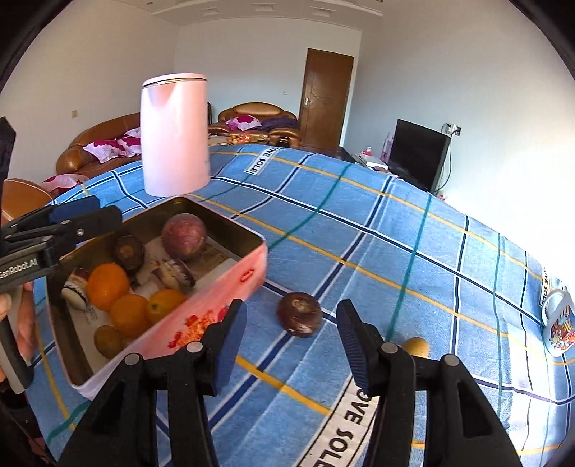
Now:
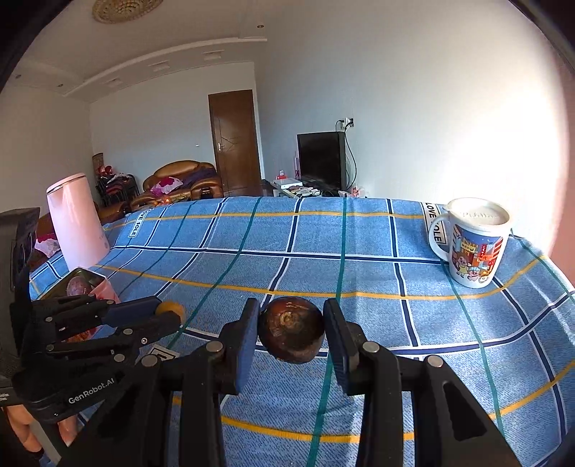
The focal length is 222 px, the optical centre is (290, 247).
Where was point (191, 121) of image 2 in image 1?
[284, 69]
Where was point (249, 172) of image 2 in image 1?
[328, 136]
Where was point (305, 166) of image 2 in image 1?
[395, 152]
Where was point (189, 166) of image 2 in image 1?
[272, 110]
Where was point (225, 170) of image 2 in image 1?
[305, 126]
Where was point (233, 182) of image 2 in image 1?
[310, 140]
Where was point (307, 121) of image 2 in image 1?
[406, 111]
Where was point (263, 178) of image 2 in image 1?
[341, 146]
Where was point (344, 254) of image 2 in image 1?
[495, 291]
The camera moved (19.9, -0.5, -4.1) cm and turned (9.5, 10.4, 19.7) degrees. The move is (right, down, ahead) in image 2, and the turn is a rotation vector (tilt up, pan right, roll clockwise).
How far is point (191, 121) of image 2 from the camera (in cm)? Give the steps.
In image 1: (284, 69)
Lens distortion: too large to triangulate
Depth ~ 342.6 cm
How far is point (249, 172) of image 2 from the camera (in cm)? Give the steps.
In image 1: (328, 136)
Lens distortion: too large to triangulate
Depth ~ 433.3 cm
